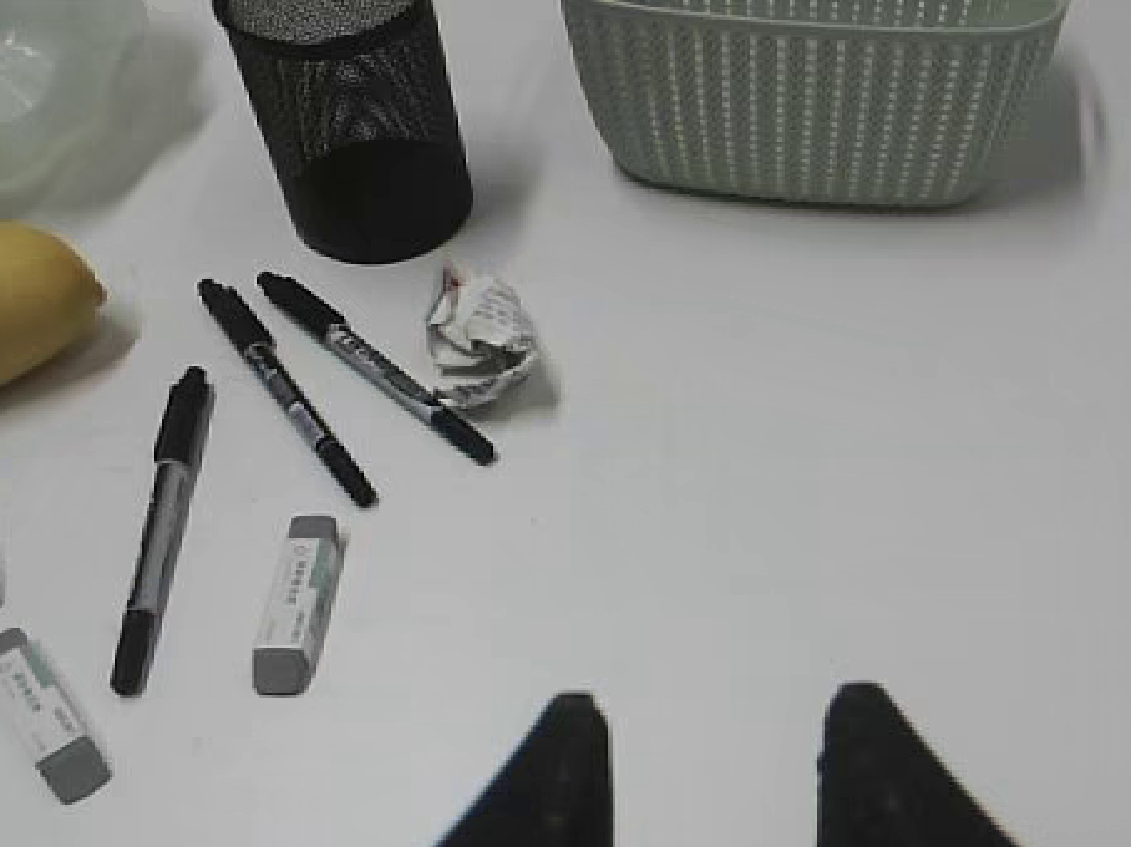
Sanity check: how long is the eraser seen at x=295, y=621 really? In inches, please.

~2.4 in

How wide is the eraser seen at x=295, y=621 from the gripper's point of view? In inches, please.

~0.7 in

